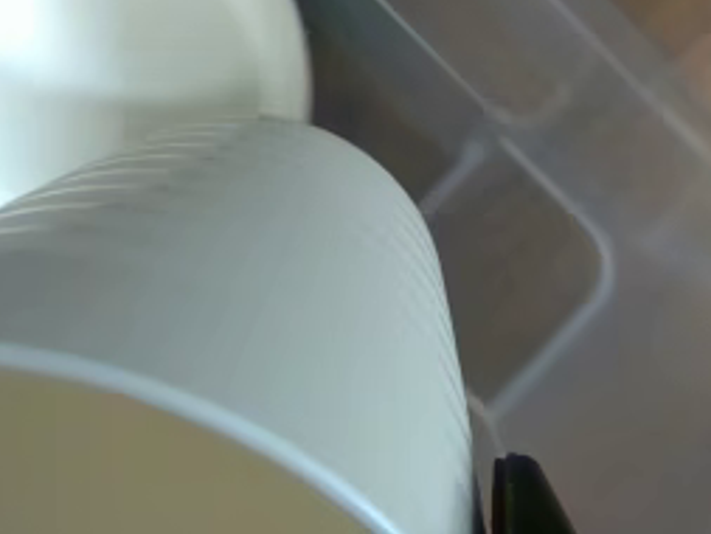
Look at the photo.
Query: Tell me the distance between the camera and the surface at (x=692, y=302). Roughly is fine.
Result: It's roughly 0.33 meters from the lens.
Query: How far back from the lens is the surface at (x=709, y=265)? Roughly is fine.
Result: About 0.33 meters from the camera.
Query: Distance from camera: which is greater, the surface at (x=518, y=127) or the surface at (x=442, y=510)?
Result: That would be the surface at (x=518, y=127).
Query: How far is it from the surface at (x=518, y=127) over to the surface at (x=709, y=265)? Roughly is fine.
Result: Straight line: 0.09 meters.
